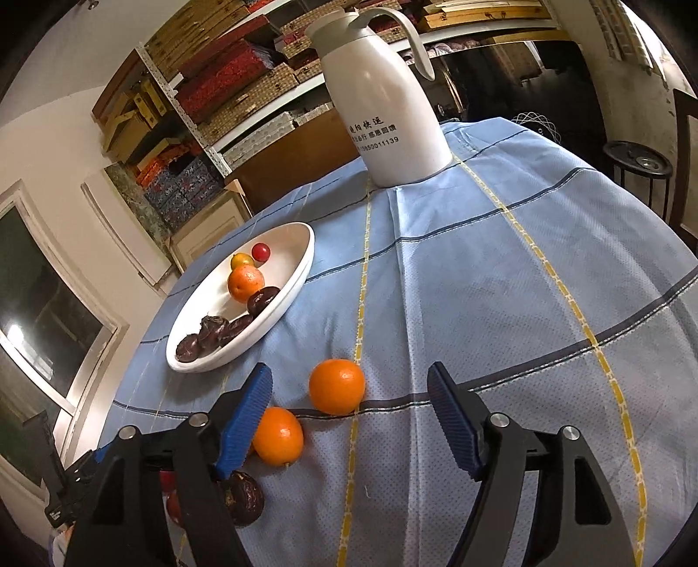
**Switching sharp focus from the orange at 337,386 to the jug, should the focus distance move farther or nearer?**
Farther.

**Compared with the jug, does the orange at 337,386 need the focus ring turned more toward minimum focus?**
Yes.

